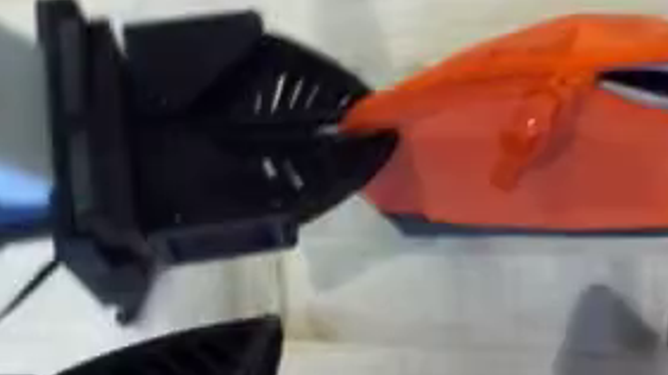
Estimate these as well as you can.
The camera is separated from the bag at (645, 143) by 31.7 centimeters.
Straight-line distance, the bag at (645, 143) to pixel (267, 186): 14.3 centimeters.
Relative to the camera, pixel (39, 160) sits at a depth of 30.9 centimeters.
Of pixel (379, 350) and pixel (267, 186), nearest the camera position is pixel (267, 186).
